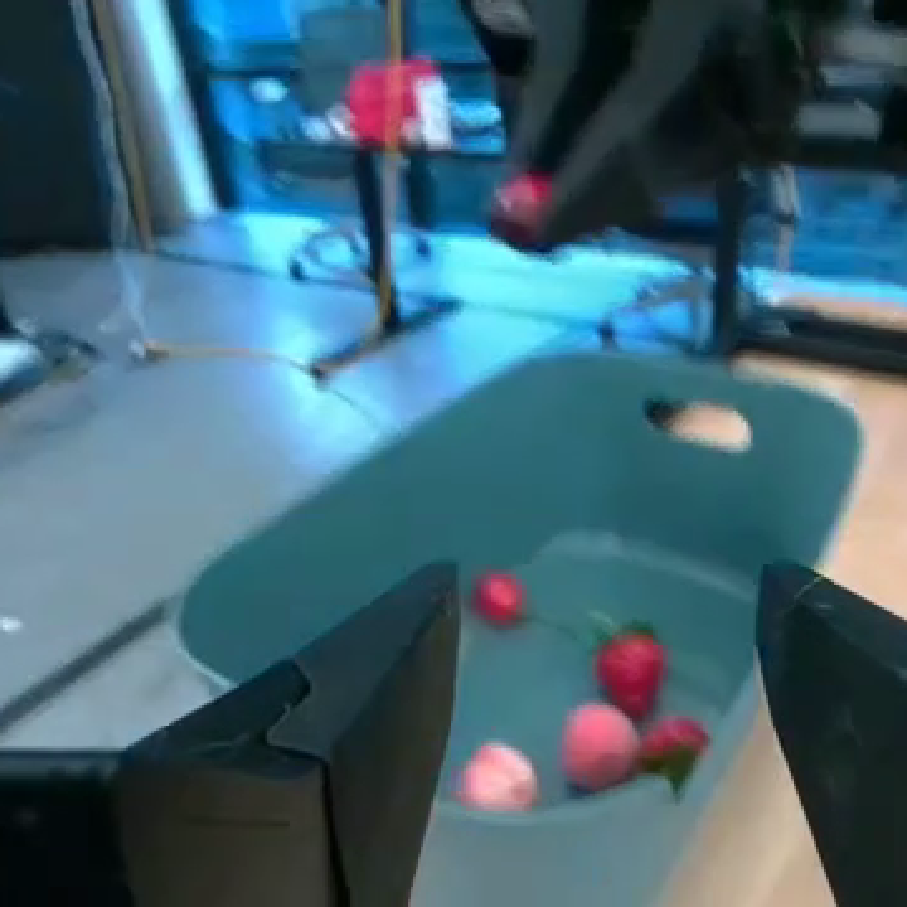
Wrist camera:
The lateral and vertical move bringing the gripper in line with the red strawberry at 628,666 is 1.2 in right and 6.3 in down.
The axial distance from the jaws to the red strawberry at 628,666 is 8.7 in.
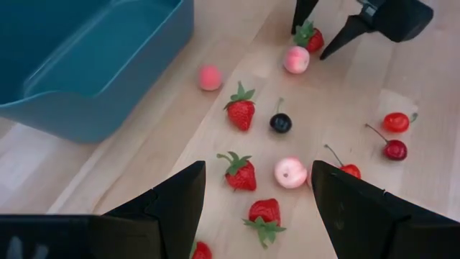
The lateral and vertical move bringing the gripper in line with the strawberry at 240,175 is 0.1 in left and 2.6 in down.
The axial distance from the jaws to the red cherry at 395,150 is 5.4 in.
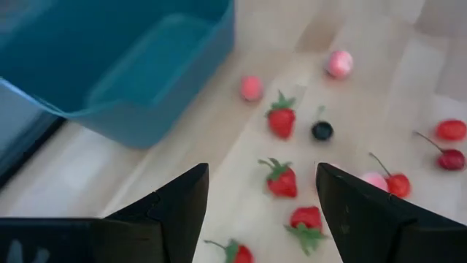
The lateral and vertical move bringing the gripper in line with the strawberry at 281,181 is 1.4 in right and 2.8 in down.
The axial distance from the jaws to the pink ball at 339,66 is 8.5 in.
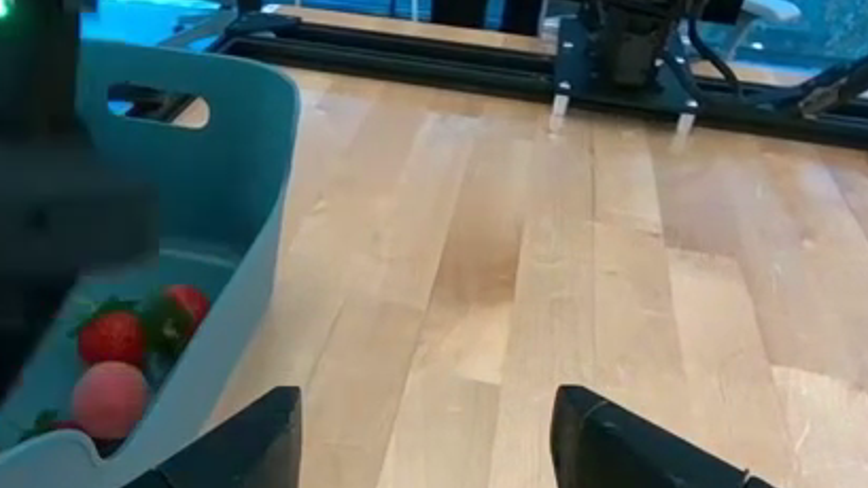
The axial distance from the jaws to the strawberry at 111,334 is 7.9 in.
